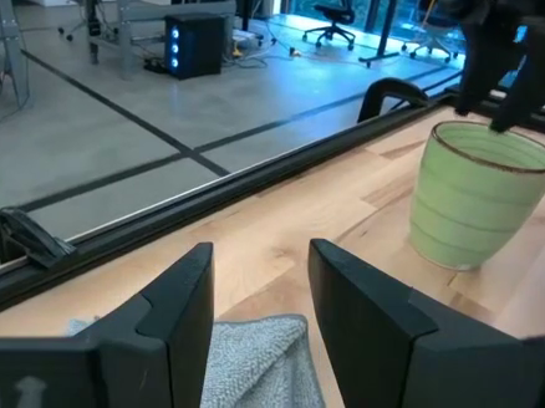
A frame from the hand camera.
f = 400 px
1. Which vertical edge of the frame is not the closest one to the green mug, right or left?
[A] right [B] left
B
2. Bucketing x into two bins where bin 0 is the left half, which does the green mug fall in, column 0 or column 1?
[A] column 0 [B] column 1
B
